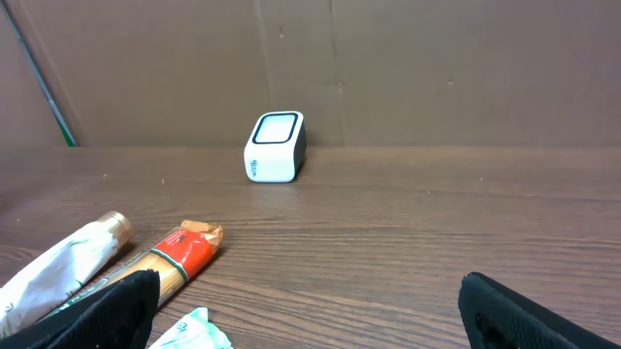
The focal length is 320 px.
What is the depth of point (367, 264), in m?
0.345
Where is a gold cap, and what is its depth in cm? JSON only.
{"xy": [114, 221], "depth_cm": 40.5}
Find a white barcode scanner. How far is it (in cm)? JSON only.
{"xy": [275, 150], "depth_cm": 51.9}
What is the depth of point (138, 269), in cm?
33.5
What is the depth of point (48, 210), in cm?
56.7
